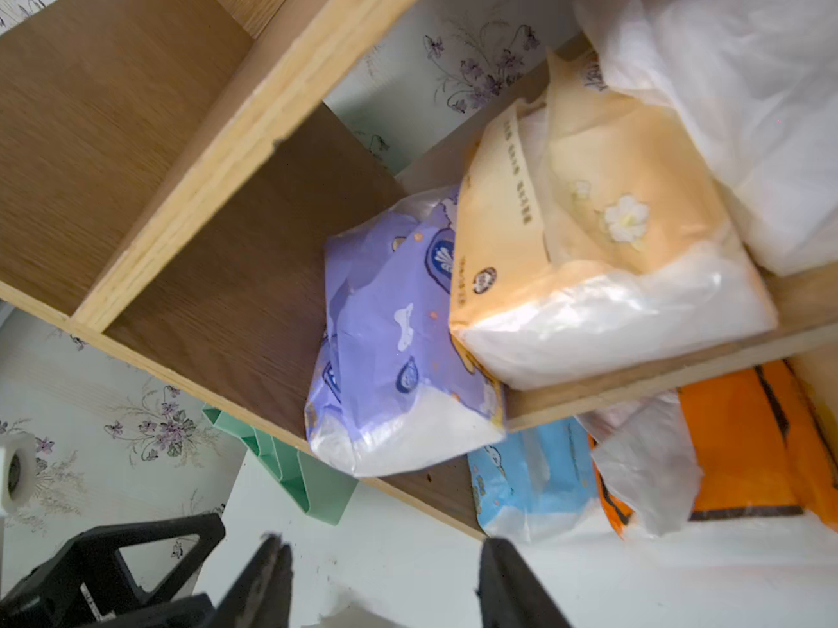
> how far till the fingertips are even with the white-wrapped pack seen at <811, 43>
In the gripper's forward direction, the gap from the tips to the white-wrapped pack seen at <811, 43> measures 6.7 centimeters.
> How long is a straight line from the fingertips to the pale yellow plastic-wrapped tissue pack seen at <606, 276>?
The distance from the fingertips to the pale yellow plastic-wrapped tissue pack seen at <606, 276> is 10.3 centimeters.
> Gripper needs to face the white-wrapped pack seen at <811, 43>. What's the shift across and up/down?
To aim the arm at the white-wrapped pack seen at <811, 43>, jog it 11.2 centimeters right and 9.7 centimeters up.
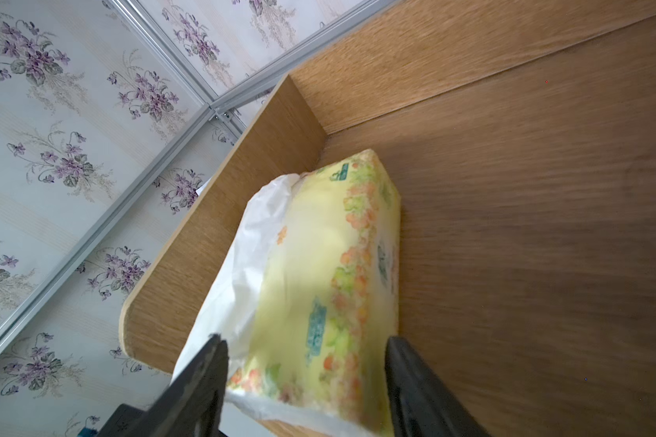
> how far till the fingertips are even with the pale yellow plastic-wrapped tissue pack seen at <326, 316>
In the gripper's forward direction, the gap from the tips to the pale yellow plastic-wrapped tissue pack measures 0.9 centimeters.
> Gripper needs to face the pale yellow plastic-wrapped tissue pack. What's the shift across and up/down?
To aim the arm at the pale yellow plastic-wrapped tissue pack, jog it 0.9 centimeters right and 0.6 centimeters up.
